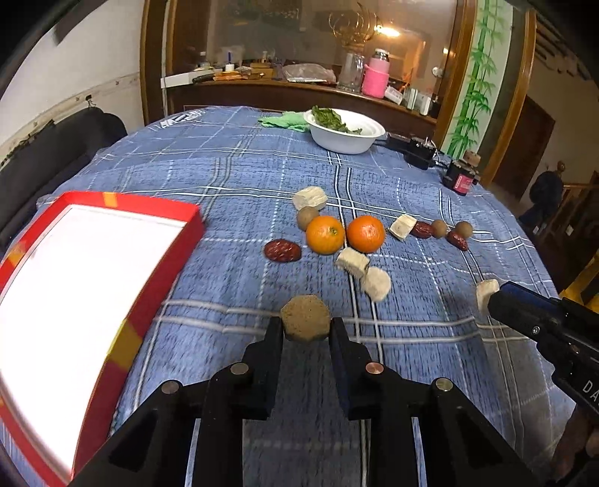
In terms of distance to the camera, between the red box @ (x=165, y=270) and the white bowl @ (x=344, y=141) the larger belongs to the white bowl.
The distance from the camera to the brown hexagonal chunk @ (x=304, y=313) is 0.116 m.
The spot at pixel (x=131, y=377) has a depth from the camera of 0.106 m.
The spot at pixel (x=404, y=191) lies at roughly 0.289 m from the camera.
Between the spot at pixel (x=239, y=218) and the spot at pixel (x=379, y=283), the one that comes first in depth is the spot at pixel (x=379, y=283).
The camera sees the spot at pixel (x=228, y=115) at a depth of 0.454 m.
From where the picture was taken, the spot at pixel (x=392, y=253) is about 0.211 m away.
